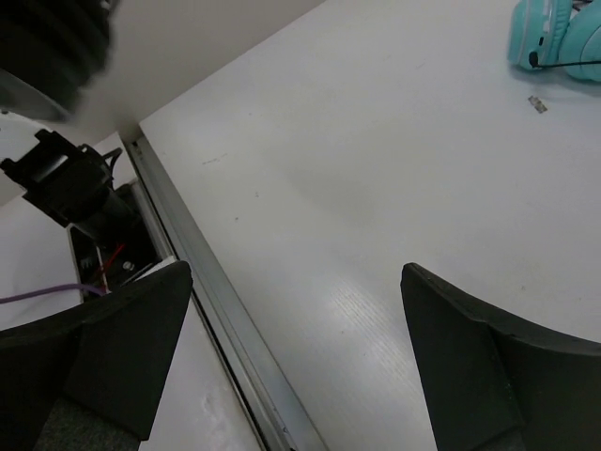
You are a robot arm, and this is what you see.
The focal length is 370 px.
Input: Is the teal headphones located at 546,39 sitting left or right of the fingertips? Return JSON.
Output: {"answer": "right"}
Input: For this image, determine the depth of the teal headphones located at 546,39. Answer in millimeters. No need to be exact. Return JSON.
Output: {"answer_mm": 383}
